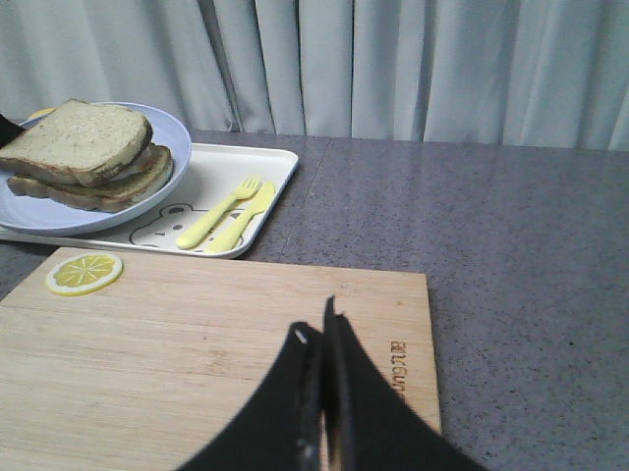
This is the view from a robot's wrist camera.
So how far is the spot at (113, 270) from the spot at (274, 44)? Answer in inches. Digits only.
17.0

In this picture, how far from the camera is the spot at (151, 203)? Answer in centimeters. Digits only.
49.0

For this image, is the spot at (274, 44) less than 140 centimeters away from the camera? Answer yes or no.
yes

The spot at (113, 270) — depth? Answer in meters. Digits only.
0.410

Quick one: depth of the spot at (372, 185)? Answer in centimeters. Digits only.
60.2

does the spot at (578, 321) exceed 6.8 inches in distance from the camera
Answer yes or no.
yes

